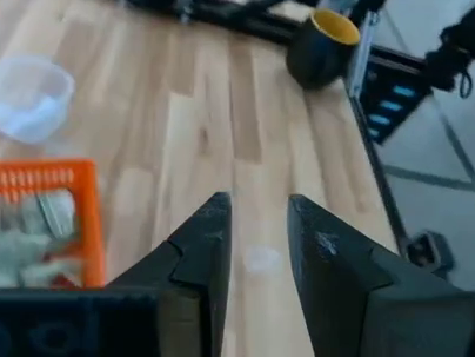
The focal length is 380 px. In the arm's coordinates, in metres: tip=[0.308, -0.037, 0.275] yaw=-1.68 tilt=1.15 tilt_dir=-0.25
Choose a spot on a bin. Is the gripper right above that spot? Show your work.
Bin: pixel (27, 226)
Going straight down, the gripper lands: below the picture
Gap right in the picture ≈ -0.121 m
Gap up in the picture ≈ 0.125 m
Picture right, in the arm's axes = (cos(yaw), sin(yaw)) = (cos(-1.68), sin(-1.68)) = (-0.109, -0.994)
Picture up, in the arm's axes = (-sin(yaw), cos(yaw)) = (0.994, -0.109)
Move = gap right · picture right + gap up · picture up = -0.121 · (-0.109, -0.994) + 0.125 · (0.994, -0.109) = (0.137, 0.107) m
New position = tip + move = (0.308, -0.037) + (0.137, 0.107) = (0.445, 0.070) m
Distance to move = √(0.137² + 0.107²) = 0.174 m
Lined up (within 0.02 m)? 0.174 ≥ 0.02, so no
